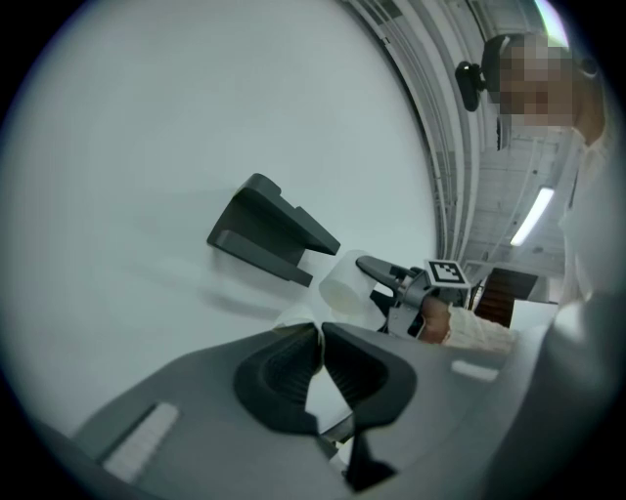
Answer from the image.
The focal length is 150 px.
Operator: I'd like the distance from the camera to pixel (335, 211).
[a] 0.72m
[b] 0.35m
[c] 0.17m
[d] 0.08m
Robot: [b]
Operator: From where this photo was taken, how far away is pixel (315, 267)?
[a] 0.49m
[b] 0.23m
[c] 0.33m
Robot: [c]
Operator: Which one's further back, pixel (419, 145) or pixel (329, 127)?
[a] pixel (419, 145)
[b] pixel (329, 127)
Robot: [a]
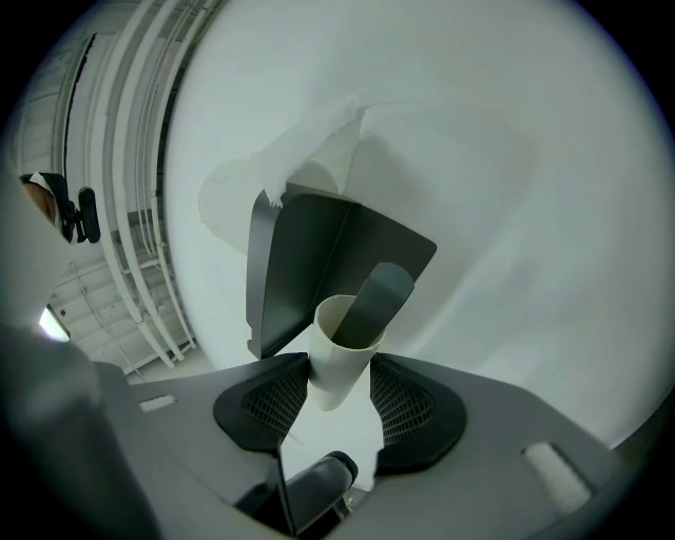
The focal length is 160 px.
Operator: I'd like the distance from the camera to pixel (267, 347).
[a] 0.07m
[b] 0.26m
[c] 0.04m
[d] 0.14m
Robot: [d]
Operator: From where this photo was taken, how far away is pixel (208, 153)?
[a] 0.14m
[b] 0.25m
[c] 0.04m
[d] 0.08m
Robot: [b]
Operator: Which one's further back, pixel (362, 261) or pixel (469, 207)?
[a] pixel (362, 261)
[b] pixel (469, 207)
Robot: [a]
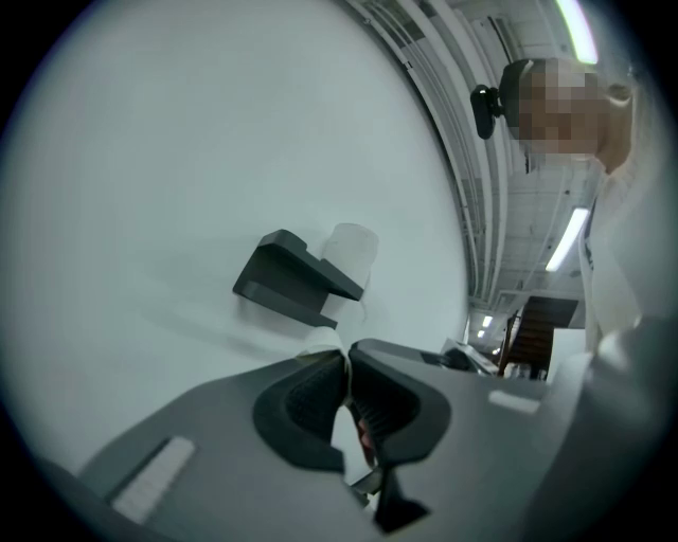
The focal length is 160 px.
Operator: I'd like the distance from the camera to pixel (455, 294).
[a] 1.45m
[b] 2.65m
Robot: [a]
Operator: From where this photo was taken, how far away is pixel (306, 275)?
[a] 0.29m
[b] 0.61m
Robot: [a]
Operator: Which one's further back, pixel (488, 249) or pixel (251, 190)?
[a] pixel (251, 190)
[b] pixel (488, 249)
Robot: [b]
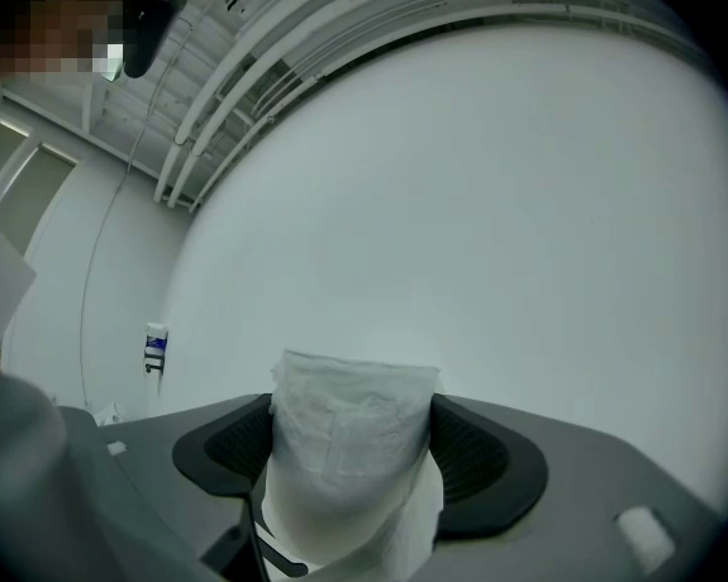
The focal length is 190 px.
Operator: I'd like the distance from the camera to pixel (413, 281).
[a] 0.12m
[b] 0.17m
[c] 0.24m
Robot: [b]
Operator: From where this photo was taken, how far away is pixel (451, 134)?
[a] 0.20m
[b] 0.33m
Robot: [a]
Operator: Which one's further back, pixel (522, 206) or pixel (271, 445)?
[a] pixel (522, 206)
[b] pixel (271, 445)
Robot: [a]
